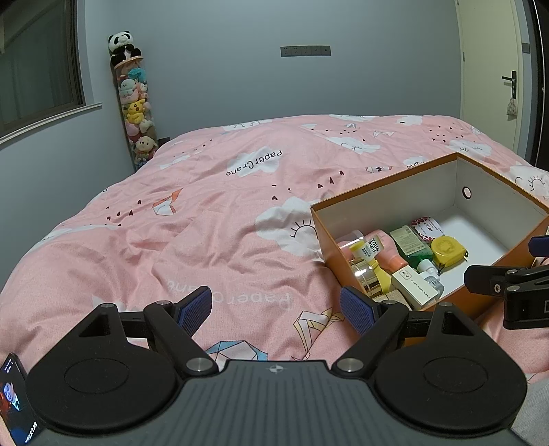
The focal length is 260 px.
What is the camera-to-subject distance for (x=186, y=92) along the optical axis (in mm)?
1864

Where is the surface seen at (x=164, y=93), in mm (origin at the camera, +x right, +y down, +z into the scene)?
(-954, -1169, 1839)

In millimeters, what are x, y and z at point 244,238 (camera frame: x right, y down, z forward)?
(-51, 16, 417)

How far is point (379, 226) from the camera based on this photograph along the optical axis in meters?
0.393

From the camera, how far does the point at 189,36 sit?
1.595 metres

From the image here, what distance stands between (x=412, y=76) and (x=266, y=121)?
168.0 cm

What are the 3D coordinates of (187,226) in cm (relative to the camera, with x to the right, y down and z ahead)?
(-16.7, -0.5, 46.5)

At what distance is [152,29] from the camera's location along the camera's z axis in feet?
4.908

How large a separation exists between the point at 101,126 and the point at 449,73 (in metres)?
3.199

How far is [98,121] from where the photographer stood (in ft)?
4.835

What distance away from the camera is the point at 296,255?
1.282 feet

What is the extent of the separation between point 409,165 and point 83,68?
7.087 feet

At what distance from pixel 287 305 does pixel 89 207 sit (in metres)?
0.635

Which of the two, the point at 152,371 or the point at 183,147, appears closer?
the point at 152,371

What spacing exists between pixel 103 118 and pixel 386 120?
6.442 feet

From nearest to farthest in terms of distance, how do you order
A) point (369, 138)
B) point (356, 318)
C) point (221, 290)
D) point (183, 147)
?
point (356, 318) → point (221, 290) → point (369, 138) → point (183, 147)

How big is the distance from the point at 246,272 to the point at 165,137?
6.995 feet

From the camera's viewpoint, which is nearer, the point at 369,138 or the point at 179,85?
the point at 369,138

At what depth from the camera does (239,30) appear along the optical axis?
162.1cm

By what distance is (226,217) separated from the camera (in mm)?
454

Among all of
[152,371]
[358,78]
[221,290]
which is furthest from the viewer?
[358,78]

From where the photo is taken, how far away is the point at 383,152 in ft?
2.523
